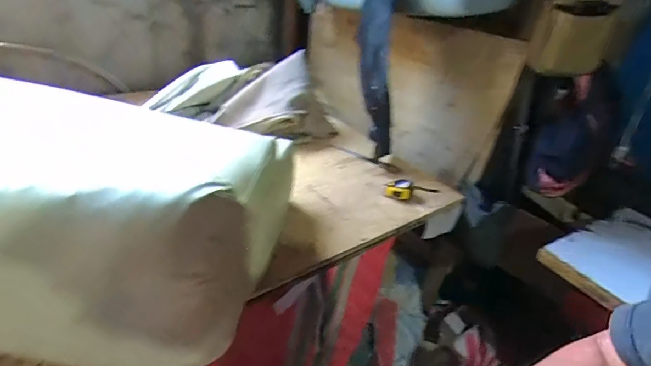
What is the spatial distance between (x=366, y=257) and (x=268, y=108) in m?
0.607

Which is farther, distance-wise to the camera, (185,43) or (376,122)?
(185,43)

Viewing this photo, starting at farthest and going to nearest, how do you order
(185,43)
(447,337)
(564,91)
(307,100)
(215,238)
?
(185,43), (447,337), (307,100), (564,91), (215,238)

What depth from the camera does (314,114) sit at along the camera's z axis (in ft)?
4.572

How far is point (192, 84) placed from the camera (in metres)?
1.446

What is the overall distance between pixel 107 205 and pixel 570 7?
3.220ft

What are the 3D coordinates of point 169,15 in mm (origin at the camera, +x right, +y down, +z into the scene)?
(-636, -686, 1590)

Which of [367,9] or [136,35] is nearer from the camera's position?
[367,9]

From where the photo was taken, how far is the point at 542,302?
1664 millimetres

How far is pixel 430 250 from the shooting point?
1.618 m

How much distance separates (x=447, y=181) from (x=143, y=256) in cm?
106.0

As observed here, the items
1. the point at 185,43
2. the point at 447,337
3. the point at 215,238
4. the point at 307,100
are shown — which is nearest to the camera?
the point at 215,238

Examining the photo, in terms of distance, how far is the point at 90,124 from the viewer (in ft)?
2.597

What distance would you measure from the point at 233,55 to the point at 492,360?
1820 mm

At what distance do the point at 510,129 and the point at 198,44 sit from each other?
1.399m

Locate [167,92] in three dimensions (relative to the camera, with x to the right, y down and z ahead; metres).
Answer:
(-0.594, -0.342, 1.464)

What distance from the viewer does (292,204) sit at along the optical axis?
1.064 metres

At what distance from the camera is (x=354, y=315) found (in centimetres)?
136.3

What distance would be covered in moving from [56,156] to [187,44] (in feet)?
3.674

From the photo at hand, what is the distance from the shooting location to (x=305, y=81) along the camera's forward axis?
1.265m

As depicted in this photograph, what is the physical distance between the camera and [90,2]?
4.898 ft

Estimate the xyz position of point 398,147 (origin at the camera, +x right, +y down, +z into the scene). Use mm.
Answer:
(296, -143, 1569)

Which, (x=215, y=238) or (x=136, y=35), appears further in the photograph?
(x=136, y=35)
